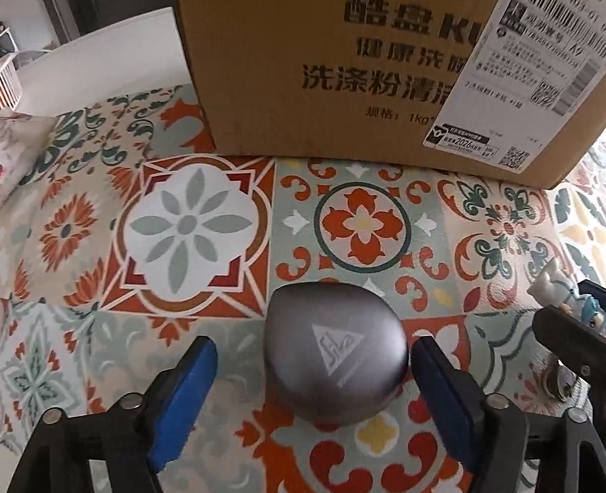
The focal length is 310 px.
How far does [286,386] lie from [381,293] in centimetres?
6.4

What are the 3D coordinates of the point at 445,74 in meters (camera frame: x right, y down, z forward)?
(0.062, -0.077, 0.110)

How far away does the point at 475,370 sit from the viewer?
119 millimetres

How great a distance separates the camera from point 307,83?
125 mm

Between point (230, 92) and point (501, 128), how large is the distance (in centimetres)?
14.1

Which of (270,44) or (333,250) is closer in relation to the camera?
(270,44)

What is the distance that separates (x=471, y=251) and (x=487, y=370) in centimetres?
6.5

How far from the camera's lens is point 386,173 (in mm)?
172

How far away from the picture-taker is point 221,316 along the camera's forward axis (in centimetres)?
13.4

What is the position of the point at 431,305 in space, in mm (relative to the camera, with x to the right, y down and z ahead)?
(61, 28, 136)

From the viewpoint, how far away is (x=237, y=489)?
9.7 centimetres

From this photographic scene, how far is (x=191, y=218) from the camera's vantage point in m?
0.16

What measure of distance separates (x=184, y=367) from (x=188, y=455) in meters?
0.05

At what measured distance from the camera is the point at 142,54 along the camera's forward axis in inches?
10.54

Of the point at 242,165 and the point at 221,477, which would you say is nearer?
the point at 221,477

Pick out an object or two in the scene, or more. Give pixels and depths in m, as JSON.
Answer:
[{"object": "grey rounded case", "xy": [335, 352], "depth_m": 0.100}]

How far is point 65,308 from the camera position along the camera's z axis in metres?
0.13

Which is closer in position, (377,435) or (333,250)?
(377,435)
